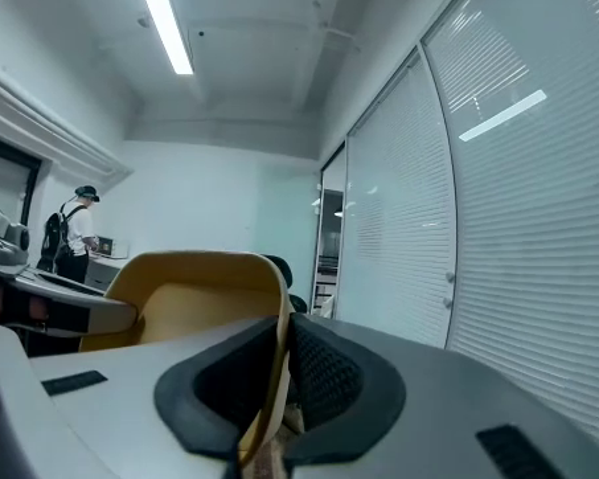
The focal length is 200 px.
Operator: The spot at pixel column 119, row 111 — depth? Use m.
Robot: About 1.917 meters.
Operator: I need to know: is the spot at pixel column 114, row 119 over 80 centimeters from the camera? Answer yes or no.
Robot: Yes.
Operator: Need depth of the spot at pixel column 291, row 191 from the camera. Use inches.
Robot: About 102.2 inches.
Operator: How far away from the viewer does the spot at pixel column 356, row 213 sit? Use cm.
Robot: About 148.3 centimeters.
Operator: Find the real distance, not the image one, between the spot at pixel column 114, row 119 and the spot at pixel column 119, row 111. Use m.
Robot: About 0.159 meters.
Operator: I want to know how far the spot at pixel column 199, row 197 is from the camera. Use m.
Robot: About 2.390 meters.
